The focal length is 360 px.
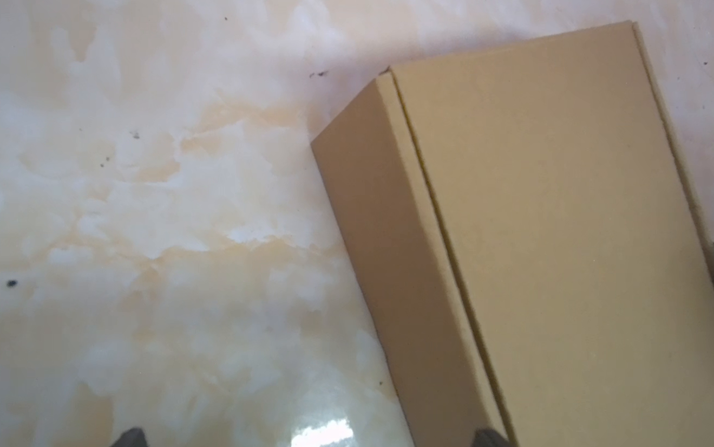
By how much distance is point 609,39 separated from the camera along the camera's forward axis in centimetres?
17.7

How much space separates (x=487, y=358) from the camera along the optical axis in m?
0.11

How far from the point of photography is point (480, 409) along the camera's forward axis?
0.11 m

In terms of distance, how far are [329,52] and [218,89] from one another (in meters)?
0.05

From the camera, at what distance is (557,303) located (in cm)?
13.2

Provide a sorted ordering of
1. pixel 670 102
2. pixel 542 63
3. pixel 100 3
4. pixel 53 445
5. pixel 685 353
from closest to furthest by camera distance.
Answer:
1. pixel 53 445
2. pixel 100 3
3. pixel 542 63
4. pixel 685 353
5. pixel 670 102

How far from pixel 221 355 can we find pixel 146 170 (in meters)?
0.07

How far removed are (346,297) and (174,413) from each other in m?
0.07

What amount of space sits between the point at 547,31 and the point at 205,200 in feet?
0.78

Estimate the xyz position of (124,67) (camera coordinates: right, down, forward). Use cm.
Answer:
(-8.0, -5.0, 11.8)

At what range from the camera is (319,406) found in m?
0.14

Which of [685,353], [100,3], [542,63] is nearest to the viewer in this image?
[100,3]

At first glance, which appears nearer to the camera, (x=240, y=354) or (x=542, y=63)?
(x=240, y=354)

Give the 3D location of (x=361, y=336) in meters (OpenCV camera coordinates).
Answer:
(0.001, 0.044, 0.149)

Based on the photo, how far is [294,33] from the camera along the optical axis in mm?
155

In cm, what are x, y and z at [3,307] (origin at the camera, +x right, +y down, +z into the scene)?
(-10.1, 2.2, 9.1)

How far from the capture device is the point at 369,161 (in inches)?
4.81

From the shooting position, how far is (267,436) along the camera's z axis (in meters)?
0.12

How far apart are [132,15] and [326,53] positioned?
7.6cm

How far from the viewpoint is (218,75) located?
135 millimetres

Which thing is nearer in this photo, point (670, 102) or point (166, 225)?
point (166, 225)

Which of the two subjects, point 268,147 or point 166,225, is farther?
point 268,147

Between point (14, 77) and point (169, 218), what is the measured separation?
0.06 meters
